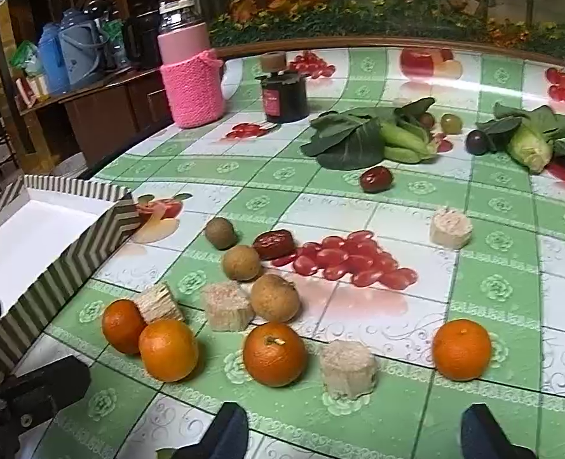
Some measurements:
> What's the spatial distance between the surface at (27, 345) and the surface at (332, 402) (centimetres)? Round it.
approx 22 cm
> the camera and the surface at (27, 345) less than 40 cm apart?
Yes.
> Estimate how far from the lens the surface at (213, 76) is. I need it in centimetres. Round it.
It's 51 cm away.
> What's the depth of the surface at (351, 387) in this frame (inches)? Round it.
Depth: 6 in.
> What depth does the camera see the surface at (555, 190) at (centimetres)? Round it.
Around 29 cm.
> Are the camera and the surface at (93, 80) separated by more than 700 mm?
Yes.
